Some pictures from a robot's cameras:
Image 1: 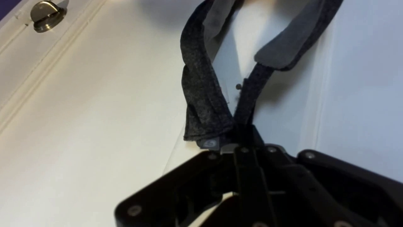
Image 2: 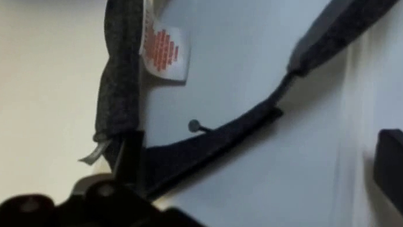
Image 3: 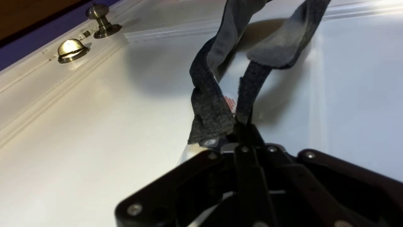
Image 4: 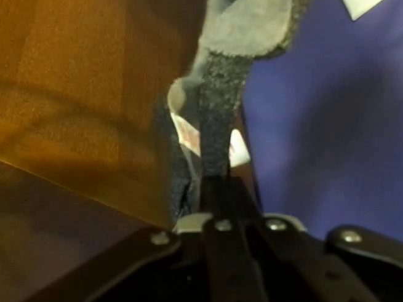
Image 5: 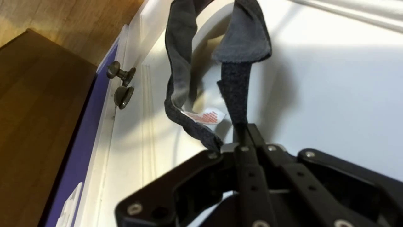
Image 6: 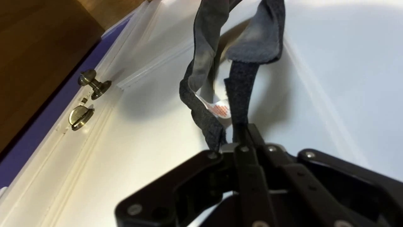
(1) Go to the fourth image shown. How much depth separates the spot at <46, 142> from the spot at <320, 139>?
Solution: 16.1 cm
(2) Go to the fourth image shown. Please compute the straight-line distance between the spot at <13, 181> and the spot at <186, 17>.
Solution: 37.5 cm
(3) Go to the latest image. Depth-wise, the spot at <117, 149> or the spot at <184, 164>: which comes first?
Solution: the spot at <184, 164>
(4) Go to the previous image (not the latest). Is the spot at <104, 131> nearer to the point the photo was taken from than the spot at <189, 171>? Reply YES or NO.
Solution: NO
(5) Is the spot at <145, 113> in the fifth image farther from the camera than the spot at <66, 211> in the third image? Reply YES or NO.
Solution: YES
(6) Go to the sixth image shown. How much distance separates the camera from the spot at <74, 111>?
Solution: 53.3 cm
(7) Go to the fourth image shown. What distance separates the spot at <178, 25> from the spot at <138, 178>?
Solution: 27.0 cm
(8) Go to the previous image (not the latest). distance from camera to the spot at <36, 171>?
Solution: 73.0 cm
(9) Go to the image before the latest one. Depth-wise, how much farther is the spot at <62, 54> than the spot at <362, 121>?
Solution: 119.7 cm
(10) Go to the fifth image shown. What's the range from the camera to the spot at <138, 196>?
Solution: 9.2 cm
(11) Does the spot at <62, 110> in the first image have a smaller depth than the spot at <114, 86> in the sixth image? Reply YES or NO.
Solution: YES
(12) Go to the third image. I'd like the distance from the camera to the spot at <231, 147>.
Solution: 14.0 cm
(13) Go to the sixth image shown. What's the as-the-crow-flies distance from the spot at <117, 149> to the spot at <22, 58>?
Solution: 82.7 cm
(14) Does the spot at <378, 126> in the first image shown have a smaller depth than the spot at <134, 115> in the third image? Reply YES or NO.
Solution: YES
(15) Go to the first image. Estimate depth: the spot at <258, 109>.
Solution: 23.1 cm
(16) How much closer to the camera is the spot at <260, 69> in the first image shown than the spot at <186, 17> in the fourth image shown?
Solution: 41.4 cm
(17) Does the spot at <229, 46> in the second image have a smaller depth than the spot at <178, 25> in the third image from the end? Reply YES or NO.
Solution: YES
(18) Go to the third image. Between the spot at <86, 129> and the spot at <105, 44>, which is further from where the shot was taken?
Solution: the spot at <105, 44>
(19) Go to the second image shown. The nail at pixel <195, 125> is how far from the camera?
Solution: 21.9 cm
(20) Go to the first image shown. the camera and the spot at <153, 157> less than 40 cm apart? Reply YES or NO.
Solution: YES
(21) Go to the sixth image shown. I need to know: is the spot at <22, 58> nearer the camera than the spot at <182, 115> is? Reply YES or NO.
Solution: NO
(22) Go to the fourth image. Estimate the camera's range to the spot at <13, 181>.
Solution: 27.7 cm
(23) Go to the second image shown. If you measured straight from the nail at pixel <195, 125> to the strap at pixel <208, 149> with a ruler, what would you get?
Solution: 2.2 cm
